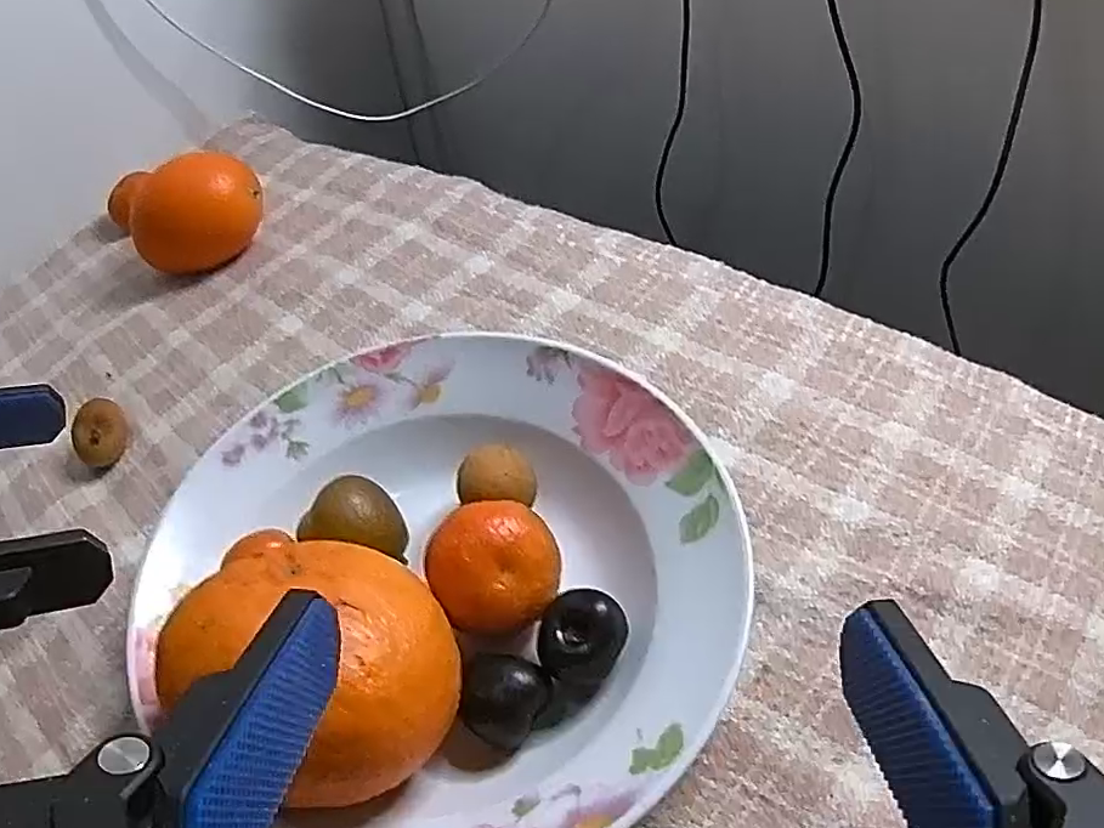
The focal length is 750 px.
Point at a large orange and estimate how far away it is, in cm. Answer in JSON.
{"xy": [198, 207], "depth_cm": 33.2}
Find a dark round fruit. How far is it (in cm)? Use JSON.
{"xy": [582, 634], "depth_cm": 17.9}
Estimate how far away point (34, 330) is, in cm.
35.0
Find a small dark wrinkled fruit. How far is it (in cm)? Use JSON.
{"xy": [502, 693], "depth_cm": 17.6}
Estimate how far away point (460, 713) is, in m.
0.180
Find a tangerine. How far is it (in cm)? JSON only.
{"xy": [494, 551], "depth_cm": 18.7}
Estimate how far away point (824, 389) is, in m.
0.263
